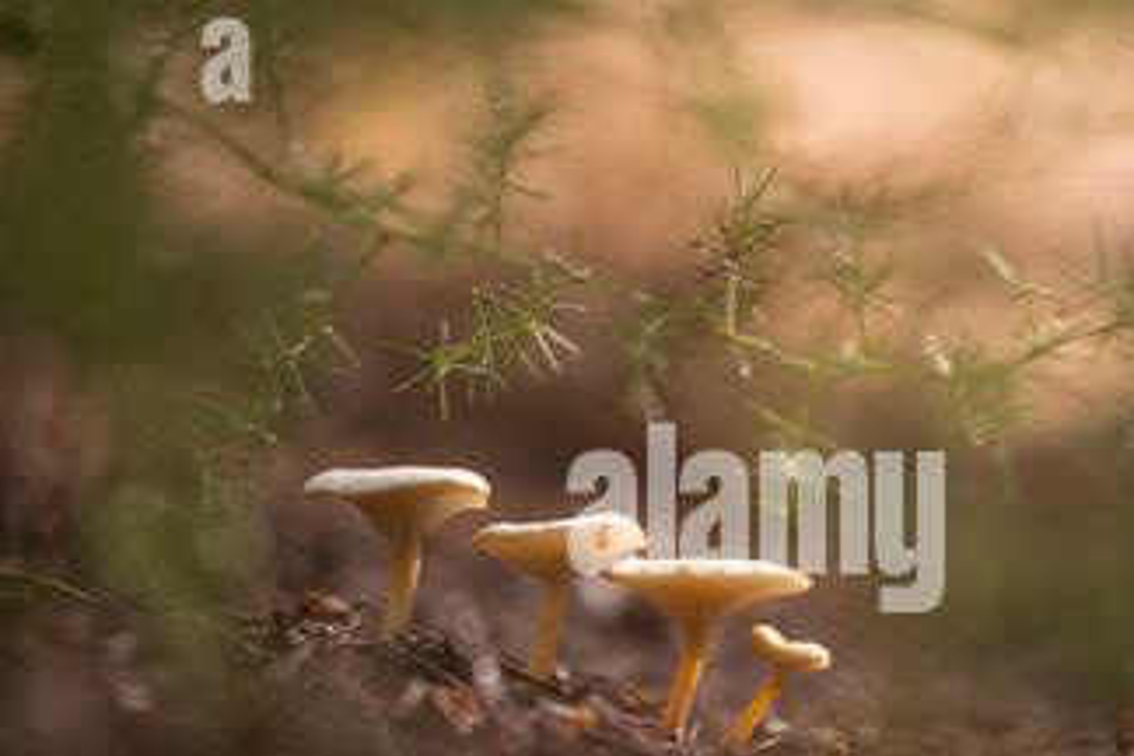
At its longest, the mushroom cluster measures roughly 4.2 inches.
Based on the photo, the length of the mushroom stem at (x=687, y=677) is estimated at 0.9 inches.
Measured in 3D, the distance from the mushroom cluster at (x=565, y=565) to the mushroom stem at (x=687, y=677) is 1.3 inches.
